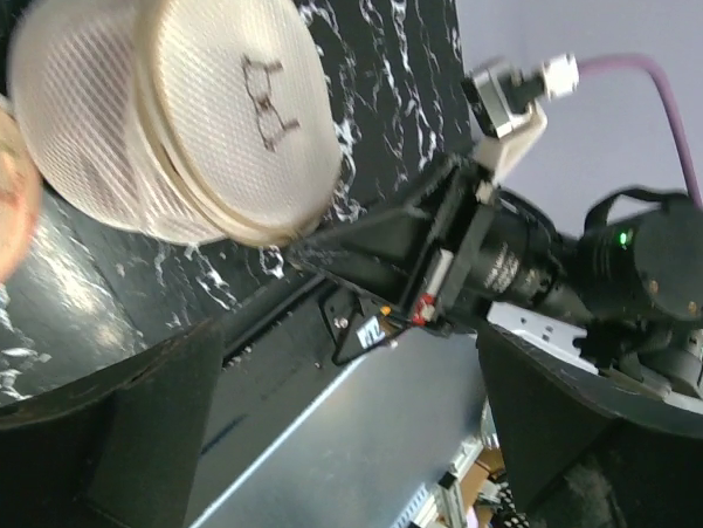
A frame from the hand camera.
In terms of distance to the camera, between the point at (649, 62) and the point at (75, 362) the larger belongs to the point at (649, 62).
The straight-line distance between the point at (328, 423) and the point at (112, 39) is 45cm.
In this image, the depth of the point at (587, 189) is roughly 66cm.
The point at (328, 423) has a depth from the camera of 55cm.
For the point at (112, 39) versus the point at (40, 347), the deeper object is the point at (40, 347).
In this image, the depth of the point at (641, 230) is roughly 21cm.
